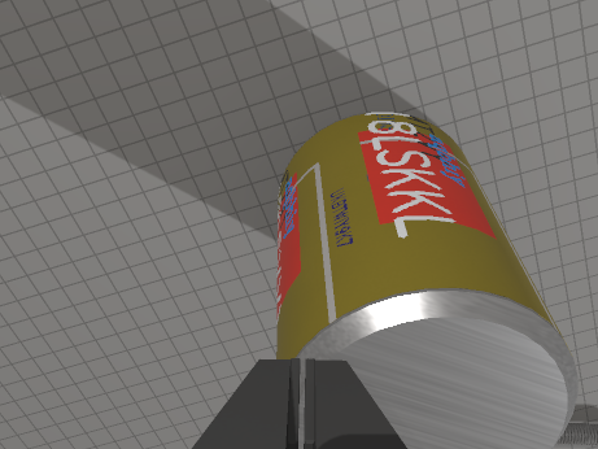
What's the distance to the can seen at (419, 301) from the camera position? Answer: approx. 0.146 metres
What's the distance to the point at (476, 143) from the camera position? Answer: approx. 0.245 metres
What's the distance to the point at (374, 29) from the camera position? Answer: approx. 0.221 metres
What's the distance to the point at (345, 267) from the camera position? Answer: approx. 0.163 metres
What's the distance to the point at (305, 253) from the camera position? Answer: approx. 0.183 metres
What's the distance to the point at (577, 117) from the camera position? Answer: approx. 0.240 metres
